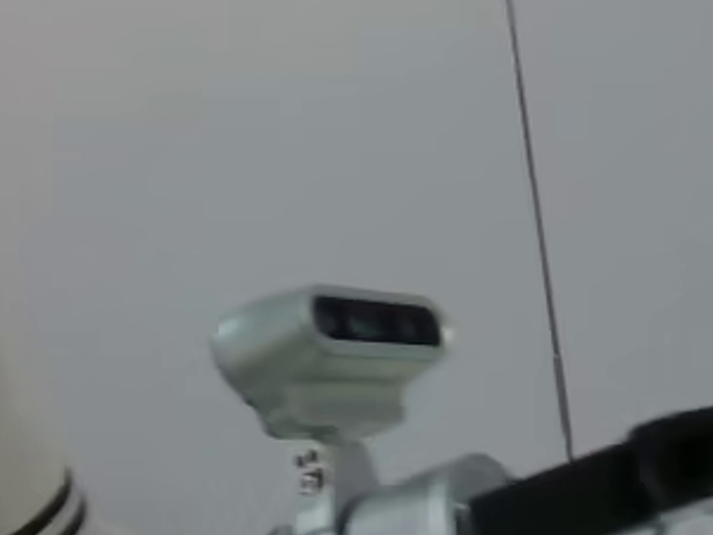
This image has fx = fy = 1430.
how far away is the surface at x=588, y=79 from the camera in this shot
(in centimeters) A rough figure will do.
From the lens, the surface at x=588, y=79 is about 83 cm away.
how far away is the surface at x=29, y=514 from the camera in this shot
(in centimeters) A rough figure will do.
From the lens, the surface at x=29, y=514 is about 52 cm away.
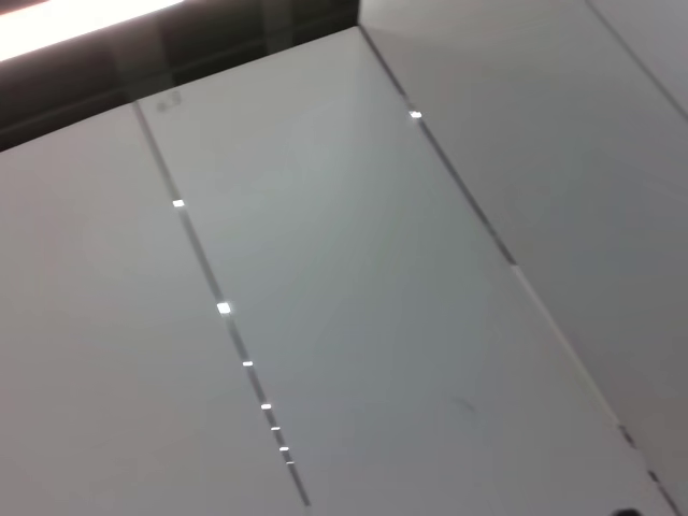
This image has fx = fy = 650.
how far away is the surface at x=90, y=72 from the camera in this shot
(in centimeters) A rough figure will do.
From the lens, the surface at x=90, y=72 is about 172 cm away.
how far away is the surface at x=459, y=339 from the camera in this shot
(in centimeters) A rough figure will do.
From the lens, the surface at x=459, y=339 is about 90 cm away.
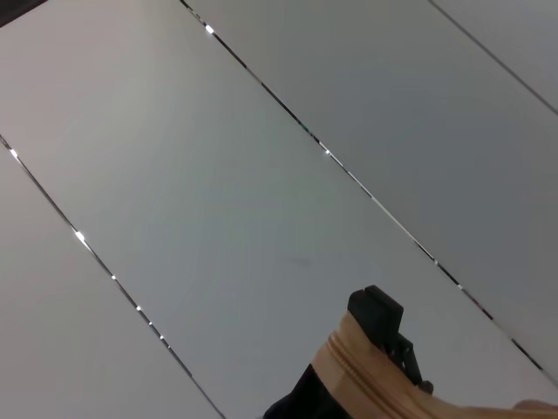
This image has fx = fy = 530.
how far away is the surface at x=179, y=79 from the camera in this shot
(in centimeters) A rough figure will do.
From the lens, the surface at x=179, y=79 is about 93 cm away.
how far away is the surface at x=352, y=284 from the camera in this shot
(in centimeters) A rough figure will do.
From the lens, the surface at x=352, y=284 is about 84 cm away.
